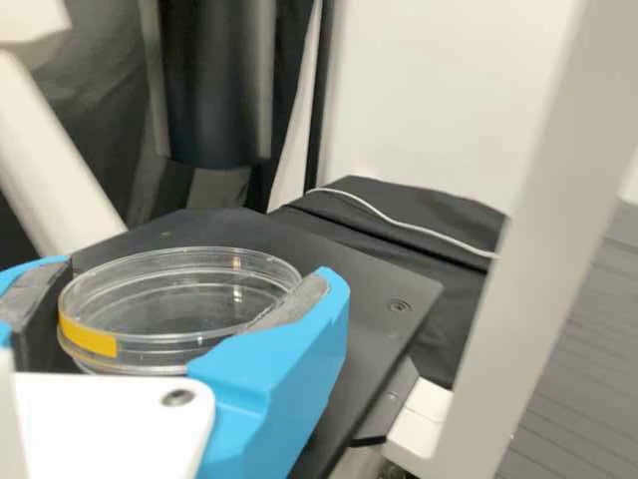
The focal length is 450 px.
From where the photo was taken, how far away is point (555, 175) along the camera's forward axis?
113 millimetres

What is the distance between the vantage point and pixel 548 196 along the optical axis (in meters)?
0.116

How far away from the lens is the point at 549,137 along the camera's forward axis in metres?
0.111

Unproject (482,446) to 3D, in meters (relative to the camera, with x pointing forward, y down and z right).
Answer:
(0.157, 0.072, 0.057)

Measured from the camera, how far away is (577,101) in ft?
0.343

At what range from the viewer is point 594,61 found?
0.100 meters

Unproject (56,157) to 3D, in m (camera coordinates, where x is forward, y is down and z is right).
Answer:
(0.271, -0.049, -0.157)

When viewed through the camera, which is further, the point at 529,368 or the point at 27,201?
the point at 27,201

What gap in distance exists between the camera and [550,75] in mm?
749

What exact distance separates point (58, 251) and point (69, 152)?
0.066 meters

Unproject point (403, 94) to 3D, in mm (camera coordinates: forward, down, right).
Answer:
(885, -284, 166)

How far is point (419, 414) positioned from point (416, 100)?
2.573ft

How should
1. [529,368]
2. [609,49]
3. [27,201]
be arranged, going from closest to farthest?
[609,49] < [529,368] < [27,201]

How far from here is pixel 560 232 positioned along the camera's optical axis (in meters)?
0.118

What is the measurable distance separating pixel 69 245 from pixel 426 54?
29.67 inches

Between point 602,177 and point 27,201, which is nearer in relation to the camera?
point 602,177

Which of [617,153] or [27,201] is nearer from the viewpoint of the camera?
[617,153]

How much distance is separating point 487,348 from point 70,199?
0.238 m

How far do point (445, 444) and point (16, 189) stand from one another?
26.4 centimetres

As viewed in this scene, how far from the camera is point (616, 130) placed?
102 millimetres

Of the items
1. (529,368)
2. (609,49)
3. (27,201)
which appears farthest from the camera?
(27,201)

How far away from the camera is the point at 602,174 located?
10.7 centimetres
